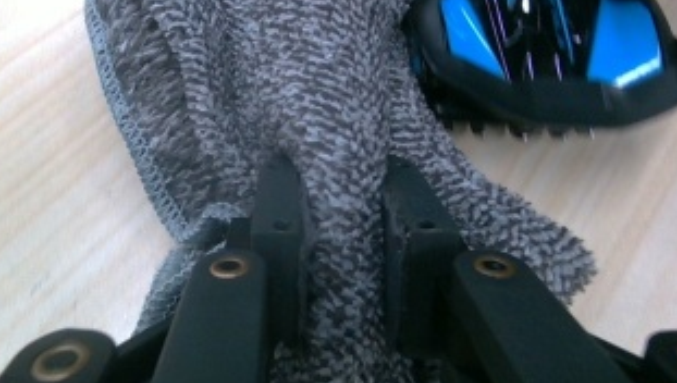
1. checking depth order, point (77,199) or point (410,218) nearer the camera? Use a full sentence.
Measured from the camera, the closer of point (77,199) and point (410,218) is point (410,218).
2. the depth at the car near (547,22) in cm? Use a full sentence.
The car near (547,22) has a depth from the camera of 12 centimeters.
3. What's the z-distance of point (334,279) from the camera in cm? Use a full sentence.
From the look of it, point (334,279) is 8 centimeters from the camera.
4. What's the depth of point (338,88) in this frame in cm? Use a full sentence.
The range from the camera to point (338,88) is 8 centimeters.
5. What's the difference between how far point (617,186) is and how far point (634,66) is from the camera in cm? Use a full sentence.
Compared with point (634,66), point (617,186) is farther from the lens by 2 centimeters.
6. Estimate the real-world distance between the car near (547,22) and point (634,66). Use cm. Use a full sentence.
Measured point to point, the car near (547,22) and point (634,66) are 2 centimeters apart.
